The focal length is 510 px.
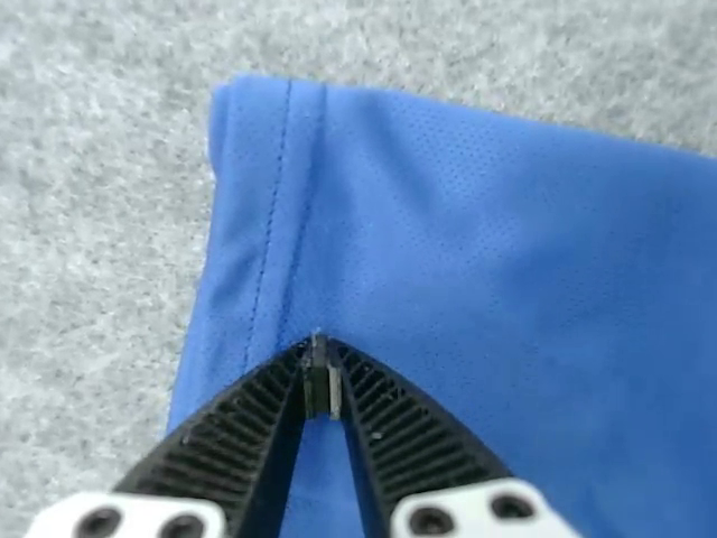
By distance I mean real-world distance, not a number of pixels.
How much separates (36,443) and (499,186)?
132 mm

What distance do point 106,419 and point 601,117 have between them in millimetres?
143

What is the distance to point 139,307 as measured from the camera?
5.06 inches

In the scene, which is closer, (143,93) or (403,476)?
(403,476)

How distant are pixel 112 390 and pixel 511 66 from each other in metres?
0.13

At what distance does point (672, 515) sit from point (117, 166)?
159 mm

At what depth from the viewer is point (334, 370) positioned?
11.2cm

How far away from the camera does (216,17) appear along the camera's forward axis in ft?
0.40

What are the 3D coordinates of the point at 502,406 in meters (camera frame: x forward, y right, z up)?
(0.124, 0.038, -0.034)

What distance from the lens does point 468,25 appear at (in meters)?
0.12

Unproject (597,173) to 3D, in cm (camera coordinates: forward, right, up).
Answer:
(11.6, 5.7, 2.1)

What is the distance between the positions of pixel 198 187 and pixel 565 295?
0.09 metres

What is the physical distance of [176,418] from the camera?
0.423ft

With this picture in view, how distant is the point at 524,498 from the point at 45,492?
121 millimetres

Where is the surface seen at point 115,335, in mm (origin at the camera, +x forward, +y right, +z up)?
(129, -58, -18)

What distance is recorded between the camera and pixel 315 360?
114mm

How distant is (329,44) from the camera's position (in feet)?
0.40

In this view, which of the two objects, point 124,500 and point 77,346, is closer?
point 124,500

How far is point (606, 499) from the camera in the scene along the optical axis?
12.4cm

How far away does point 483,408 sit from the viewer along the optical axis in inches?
4.87

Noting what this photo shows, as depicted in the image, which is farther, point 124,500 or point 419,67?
point 419,67
